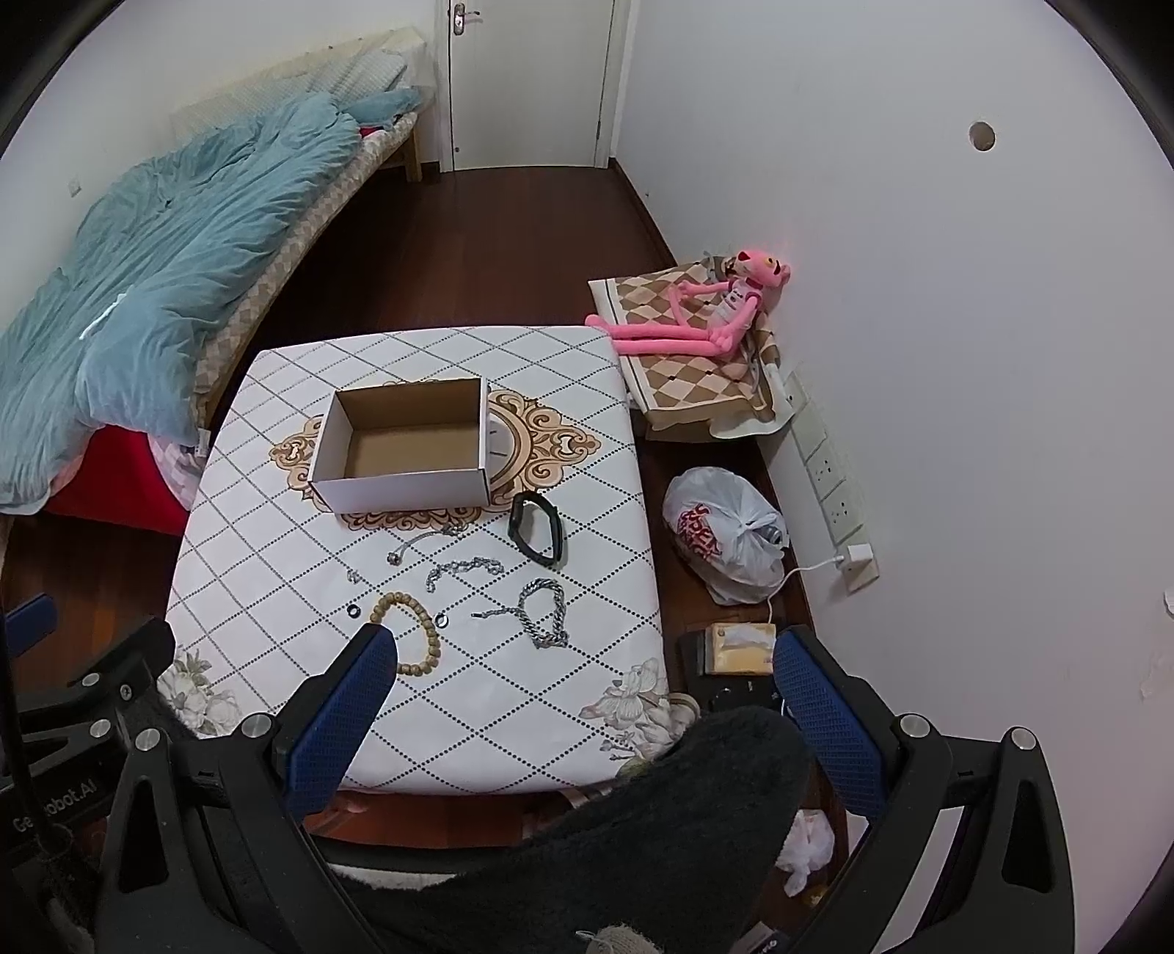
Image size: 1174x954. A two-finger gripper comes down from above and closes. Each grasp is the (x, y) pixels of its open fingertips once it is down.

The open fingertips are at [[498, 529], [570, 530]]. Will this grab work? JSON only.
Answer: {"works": true}

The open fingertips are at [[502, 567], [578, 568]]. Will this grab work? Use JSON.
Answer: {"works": false, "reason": "slips"}

